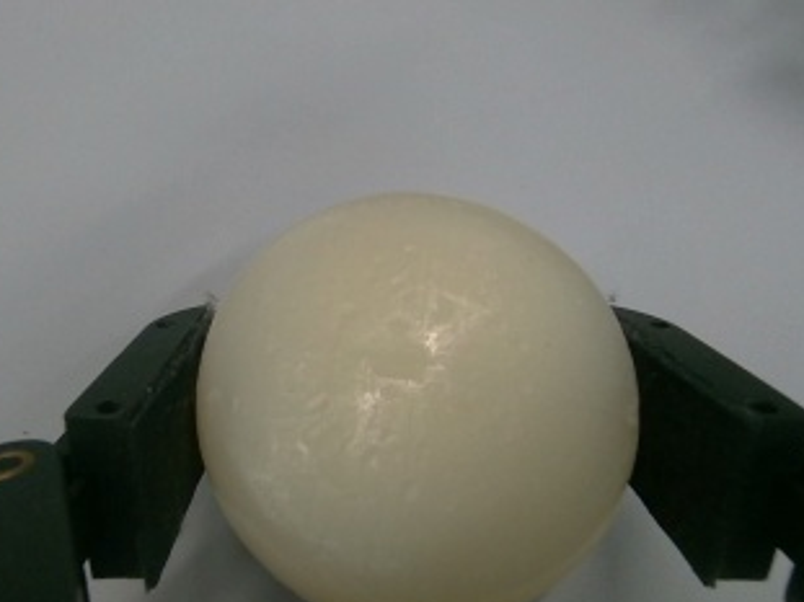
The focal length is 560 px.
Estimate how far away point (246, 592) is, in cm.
10.0
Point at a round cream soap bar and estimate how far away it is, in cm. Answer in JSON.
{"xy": [417, 406], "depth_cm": 6.4}
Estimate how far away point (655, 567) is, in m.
0.102
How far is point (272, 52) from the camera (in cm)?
15.5
